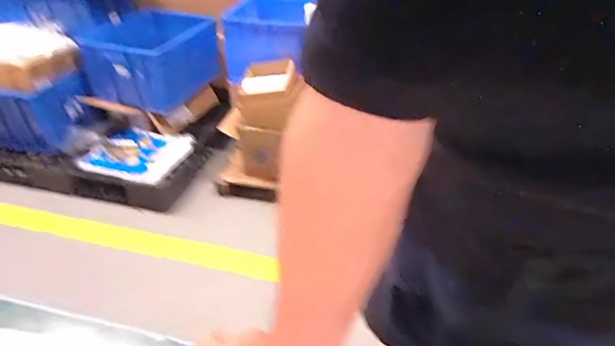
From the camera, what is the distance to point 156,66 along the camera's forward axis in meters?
1.725

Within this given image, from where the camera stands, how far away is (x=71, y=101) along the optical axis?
168.4 centimetres

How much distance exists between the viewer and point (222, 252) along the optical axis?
1.526 meters

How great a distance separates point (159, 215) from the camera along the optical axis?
159.6 centimetres

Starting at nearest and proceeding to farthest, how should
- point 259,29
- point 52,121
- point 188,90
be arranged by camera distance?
point 259,29 < point 52,121 < point 188,90

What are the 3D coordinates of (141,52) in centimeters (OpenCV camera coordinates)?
(-69.9, -51.0, 166.5)

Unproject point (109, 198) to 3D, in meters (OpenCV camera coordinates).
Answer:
(-0.804, 0.102, 1.606)

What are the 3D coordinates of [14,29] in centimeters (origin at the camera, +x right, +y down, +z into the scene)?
(-128.3, -62.8, 173.0)

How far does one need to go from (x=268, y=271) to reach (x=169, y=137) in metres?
0.758

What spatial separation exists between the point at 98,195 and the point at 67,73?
0.529m

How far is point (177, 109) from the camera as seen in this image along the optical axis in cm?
186.2

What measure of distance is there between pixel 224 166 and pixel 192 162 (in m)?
0.141

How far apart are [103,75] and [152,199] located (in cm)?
57.6

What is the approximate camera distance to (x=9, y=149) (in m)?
1.650

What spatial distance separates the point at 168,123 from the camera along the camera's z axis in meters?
1.861

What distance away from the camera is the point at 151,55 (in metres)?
1.689

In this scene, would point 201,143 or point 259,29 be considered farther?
point 201,143

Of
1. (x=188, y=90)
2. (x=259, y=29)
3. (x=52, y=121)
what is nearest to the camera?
(x=259, y=29)

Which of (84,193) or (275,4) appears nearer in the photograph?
(84,193)

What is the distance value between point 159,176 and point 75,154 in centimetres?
47.0

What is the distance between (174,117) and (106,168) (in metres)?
0.422

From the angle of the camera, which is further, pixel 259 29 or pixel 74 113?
pixel 74 113

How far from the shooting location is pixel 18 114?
1.613 metres
